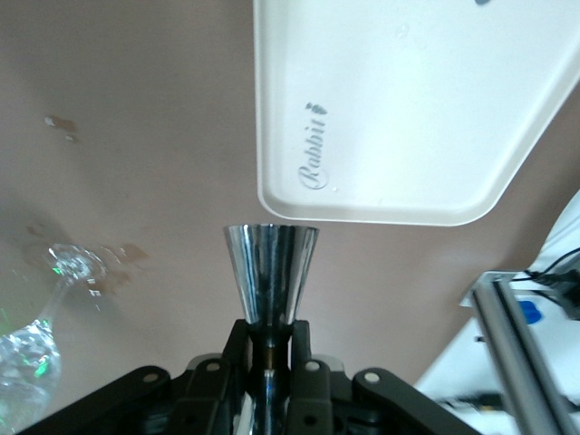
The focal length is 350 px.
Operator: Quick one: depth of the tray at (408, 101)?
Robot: 26.6 cm
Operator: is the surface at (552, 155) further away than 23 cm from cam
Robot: yep
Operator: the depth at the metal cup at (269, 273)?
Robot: 13.8 cm
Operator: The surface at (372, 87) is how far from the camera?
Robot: 25.9 cm
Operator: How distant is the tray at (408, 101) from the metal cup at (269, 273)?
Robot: 19.6 cm
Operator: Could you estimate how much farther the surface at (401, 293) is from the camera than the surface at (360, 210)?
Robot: 11.1 cm
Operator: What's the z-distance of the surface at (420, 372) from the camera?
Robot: 66.0 cm
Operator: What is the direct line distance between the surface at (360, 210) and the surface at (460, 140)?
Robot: 11.0 cm
